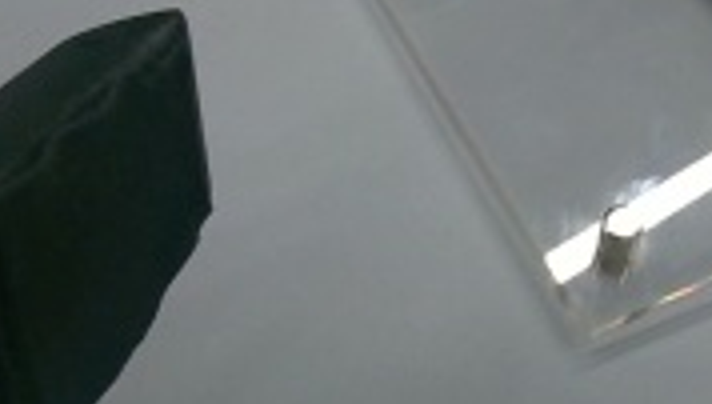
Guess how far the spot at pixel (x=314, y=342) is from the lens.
Estimated at 15.9 centimetres.
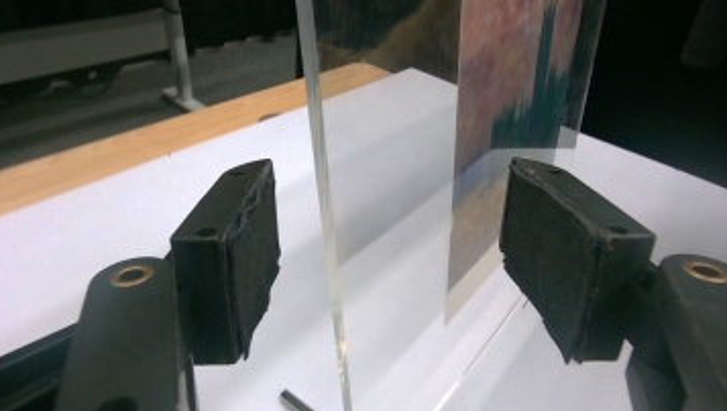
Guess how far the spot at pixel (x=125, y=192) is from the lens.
Estimated at 37.2 centimetres.
